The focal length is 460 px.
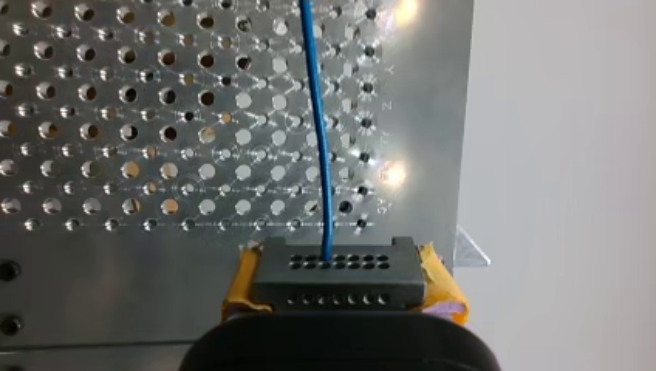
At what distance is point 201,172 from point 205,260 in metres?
0.051

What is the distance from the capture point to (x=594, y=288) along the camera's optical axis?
353 millimetres

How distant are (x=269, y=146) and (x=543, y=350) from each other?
0.261 metres

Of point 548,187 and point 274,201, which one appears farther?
point 548,187

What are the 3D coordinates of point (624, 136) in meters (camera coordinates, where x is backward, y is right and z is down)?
(-0.333, 0.209, -0.044)

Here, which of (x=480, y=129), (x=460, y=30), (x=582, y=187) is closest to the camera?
(x=460, y=30)

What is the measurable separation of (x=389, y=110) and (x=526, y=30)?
114mm

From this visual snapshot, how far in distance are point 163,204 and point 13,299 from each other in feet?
0.309

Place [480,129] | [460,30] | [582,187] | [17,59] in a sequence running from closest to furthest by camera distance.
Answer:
[17,59] < [460,30] < [480,129] < [582,187]

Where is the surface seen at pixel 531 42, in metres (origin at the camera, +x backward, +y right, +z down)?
(-0.307, 0.132, -0.102)

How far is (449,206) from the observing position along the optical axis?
0.949ft

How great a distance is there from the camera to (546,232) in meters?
0.335

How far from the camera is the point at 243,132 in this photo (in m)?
0.261

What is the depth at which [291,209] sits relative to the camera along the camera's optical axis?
272mm

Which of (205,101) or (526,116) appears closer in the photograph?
(205,101)

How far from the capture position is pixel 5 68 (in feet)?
0.774

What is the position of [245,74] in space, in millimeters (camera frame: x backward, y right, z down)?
(-256, -47, -68)

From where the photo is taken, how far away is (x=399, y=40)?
0.268 meters

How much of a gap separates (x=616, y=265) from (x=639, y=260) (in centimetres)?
2.0

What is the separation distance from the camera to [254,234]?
270 millimetres

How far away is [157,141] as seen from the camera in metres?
0.254

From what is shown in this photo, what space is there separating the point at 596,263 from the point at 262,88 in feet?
0.904

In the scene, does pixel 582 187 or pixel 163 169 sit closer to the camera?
pixel 163 169
